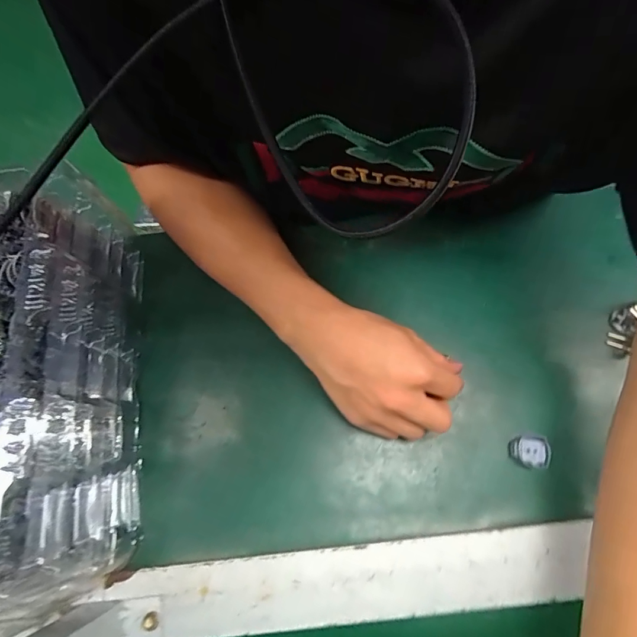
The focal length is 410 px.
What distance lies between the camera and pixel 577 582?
0.30 metres

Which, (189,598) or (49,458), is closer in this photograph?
(49,458)

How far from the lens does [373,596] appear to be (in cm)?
29.9

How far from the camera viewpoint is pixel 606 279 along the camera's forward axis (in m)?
0.39

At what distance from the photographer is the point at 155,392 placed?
35.8 cm

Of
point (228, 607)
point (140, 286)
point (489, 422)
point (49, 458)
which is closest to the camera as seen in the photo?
point (49, 458)

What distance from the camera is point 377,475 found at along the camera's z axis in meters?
0.33

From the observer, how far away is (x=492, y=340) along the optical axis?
0.37m

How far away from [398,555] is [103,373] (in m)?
0.26

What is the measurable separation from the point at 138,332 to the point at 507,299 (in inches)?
13.31

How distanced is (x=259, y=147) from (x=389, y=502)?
29.7 centimetres

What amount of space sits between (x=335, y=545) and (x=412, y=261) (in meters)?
0.26

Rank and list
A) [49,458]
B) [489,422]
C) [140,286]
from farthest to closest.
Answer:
[140,286]
[489,422]
[49,458]

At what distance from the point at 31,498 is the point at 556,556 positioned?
358 millimetres

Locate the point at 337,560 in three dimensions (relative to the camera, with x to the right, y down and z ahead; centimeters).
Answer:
(1.4, 18.4, 30.8)

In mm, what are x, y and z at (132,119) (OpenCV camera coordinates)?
(-129, -138, 283)

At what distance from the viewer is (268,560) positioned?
1.021ft

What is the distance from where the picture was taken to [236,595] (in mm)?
304

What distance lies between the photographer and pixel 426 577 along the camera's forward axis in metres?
0.30

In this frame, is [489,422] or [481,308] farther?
[481,308]

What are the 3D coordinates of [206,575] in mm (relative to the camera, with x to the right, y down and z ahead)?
(-85, 195, 309)

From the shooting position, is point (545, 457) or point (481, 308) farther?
point (481, 308)

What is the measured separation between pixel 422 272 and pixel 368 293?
5.7cm
